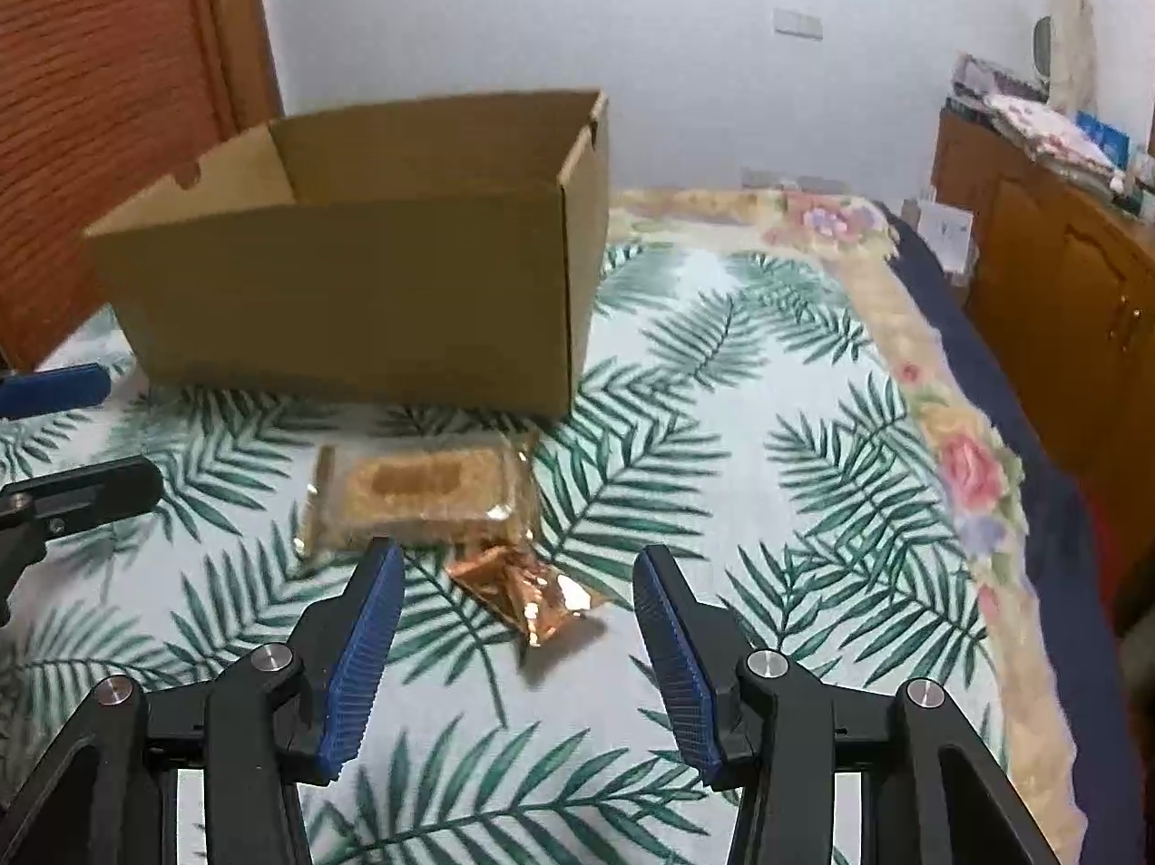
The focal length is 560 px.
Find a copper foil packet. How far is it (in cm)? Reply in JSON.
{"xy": [529, 588], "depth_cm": 19.3}
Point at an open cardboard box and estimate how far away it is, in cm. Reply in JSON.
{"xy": [361, 289], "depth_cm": 25.2}
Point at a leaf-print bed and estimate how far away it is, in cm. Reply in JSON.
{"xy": [715, 389], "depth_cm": 29.5}
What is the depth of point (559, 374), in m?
0.266
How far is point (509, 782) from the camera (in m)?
0.155
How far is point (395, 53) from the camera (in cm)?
175.6
